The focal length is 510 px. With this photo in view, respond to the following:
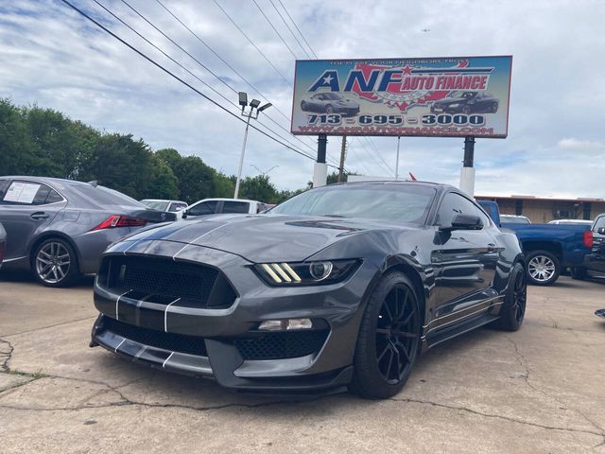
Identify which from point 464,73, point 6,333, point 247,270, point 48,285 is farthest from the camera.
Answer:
point 464,73

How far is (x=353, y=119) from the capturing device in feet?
69.3

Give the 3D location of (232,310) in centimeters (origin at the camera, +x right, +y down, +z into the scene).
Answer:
(-35, 41, 254)

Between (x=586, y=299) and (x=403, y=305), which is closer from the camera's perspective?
(x=403, y=305)

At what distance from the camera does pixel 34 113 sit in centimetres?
4950

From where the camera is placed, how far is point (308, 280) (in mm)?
2643

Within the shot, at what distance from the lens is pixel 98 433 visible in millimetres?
2346

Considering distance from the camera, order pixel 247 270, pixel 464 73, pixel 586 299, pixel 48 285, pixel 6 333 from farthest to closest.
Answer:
1. pixel 464 73
2. pixel 586 299
3. pixel 48 285
4. pixel 6 333
5. pixel 247 270

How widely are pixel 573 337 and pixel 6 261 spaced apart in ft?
21.4

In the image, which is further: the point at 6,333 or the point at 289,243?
the point at 6,333

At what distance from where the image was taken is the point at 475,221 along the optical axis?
12.4ft

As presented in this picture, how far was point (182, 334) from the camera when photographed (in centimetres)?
262

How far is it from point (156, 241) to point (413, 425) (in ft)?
5.69

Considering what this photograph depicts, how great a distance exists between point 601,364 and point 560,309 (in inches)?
128

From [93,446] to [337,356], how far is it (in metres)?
1.20

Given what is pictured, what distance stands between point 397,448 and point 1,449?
1716mm

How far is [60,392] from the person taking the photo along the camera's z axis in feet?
9.30

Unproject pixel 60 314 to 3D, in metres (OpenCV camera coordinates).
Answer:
(-2.28, 0.83, 4.85)

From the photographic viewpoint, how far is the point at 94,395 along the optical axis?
2.80 meters

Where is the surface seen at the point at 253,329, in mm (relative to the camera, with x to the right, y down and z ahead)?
(-241, 509, 2547)

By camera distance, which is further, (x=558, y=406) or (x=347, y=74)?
(x=347, y=74)

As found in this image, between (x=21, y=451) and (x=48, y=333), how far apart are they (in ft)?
6.95

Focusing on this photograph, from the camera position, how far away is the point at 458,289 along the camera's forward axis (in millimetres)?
3904
